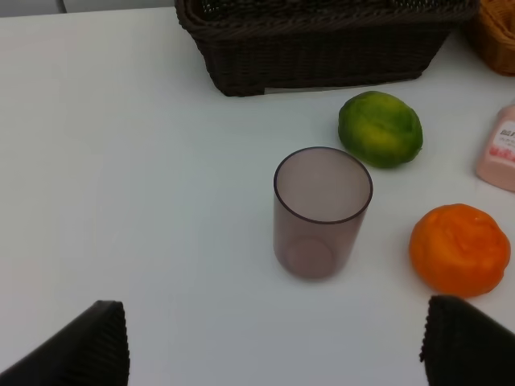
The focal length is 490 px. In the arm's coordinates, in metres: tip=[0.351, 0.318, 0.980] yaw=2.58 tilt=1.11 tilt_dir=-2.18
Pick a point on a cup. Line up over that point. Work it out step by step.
Cup: at (322, 211)
Where the gripper would land: below the picture
Error right in the picture ≈ 0.057 m
Error up in the picture ≈ 0.168 m
Picture right, in the arm's axes = (cos(yaw), sin(yaw)) = (cos(2.58), sin(2.58)) = (-0.846, 0.533)
Picture up, in the arm's axes = (-sin(yaw), cos(yaw)) = (-0.533, -0.846)
Move = error right · picture right + error up · picture up = 0.057 · (-0.846, 0.533) + 0.168 · (-0.533, -0.846) = (-0.138, -0.112) m
Target = tip + move = (0.351, 0.318) + (-0.138, -0.112) = (0.213, 0.206) m
Distance to move = √((-0.138)² + (-0.112)²) = 0.178 m
Lined up before moving (within 0.02 m)? 0.178 ≥ 0.02, so no
